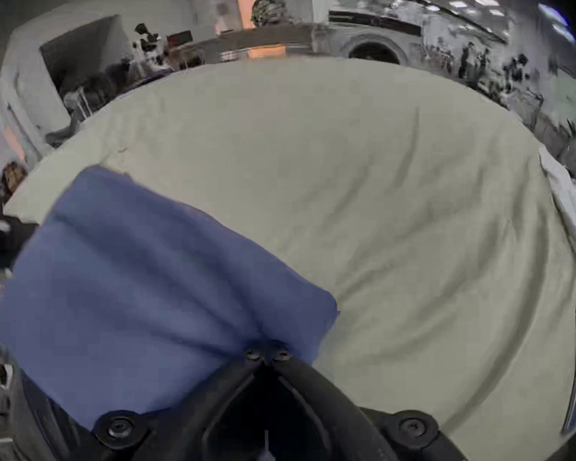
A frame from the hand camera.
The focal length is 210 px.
Input: Depth estimate for pixel (239, 149), please. I need it in cm. Roughly is fine. Tell me briefly.
Output: 20 centimetres.
Input: Pixel (262, 199) — depth, in cm? Roughly is fine. Tell me briefly.
Output: It's roughly 16 centimetres from the lens.
Input: Measure pixel (239, 149) to pixel (154, 263), straight line. I need it in cm. Roughly is fine. Tell me briefly.
Output: That's roughly 15 centimetres.
Input: Pixel (186, 70) to pixel (373, 160), how far, in cm? Roughly is fine. Tell me briefly.
Output: It comes to 110 centimetres.
Input: camera to pixel (373, 160) distance pls
I need it in cm. Roughly is fine. Tell me briefly.
Output: Estimated at 18 centimetres.
Input: Roughly how far is pixel (422, 392) from pixel (158, 107) in the actual scene, in cm? Roughly is fine. Tell me briefly.
Output: About 59 centimetres.
Input: For this image, is the camera closer to pixel (186, 70) or not, when compared with pixel (158, 107)?
Output: No
